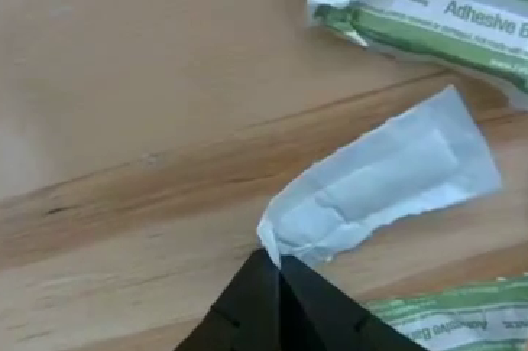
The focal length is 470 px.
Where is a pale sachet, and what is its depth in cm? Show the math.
Pixel: (379, 191)
Endpoints: (266, 251), (480, 133)
Apparent size = sqrt((480 - 266)**2 + (251 - 133)**2) = 244 px
Real size ~ 5.1 cm
Distance from the camera = focal length * real size / apparent size = 470 * 5.1 / 244 = 9.8 cm
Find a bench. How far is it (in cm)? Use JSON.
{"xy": [33, 101], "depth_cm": 9.5}
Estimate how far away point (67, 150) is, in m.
0.099
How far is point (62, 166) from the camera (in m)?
0.101
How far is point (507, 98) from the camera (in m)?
0.093
